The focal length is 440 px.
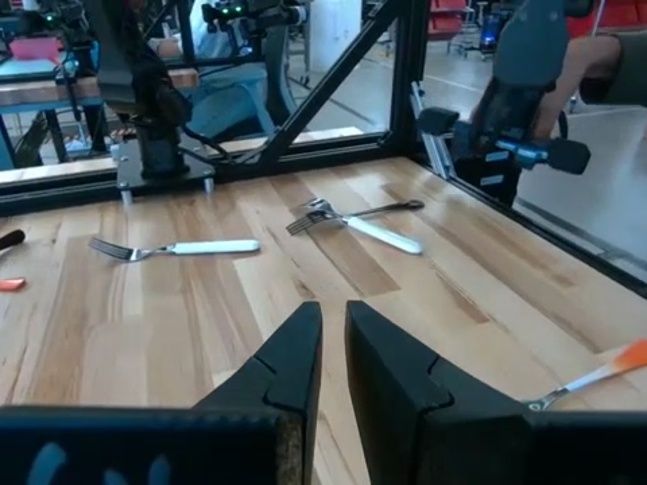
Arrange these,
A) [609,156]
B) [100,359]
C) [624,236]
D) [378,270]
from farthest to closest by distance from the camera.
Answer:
[609,156] > [624,236] > [378,270] > [100,359]

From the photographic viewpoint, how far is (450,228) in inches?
19.44

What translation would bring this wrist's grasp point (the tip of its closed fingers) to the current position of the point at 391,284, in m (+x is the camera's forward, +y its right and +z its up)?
(0.291, 0.057, -0.019)

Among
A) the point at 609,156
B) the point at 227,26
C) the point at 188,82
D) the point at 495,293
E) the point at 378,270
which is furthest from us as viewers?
the point at 609,156

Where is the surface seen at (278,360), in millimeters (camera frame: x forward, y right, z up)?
(72, -8, -20)

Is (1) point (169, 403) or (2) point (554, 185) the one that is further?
(2) point (554, 185)

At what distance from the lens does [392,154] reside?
688mm

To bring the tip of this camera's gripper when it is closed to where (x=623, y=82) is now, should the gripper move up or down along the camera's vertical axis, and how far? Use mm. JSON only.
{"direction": "up", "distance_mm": 171}

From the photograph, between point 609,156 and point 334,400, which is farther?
point 609,156

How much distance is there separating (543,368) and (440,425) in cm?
30.2

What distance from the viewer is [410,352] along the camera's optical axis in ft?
0.252

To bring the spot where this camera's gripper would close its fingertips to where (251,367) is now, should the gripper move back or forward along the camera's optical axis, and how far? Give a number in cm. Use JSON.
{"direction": "back", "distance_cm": 4.1}

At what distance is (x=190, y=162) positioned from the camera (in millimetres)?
603

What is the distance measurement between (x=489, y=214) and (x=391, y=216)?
114 mm

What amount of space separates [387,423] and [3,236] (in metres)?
0.555

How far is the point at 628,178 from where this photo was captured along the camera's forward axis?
113.40 inches

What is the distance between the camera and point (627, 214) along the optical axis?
8.047ft

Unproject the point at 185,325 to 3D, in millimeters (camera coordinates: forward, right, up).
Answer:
(350, -113, -68)

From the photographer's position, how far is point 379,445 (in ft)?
0.252

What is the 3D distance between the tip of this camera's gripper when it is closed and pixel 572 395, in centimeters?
25.5

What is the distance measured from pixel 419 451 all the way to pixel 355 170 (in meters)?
0.603

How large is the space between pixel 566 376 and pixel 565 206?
2.551m

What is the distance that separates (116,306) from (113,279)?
0.146ft

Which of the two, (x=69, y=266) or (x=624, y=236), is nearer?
(x=69, y=266)

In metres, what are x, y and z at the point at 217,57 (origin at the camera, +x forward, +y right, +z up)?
(1.681, -0.414, 0.722)

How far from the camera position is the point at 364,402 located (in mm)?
85

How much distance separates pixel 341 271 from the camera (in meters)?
0.418
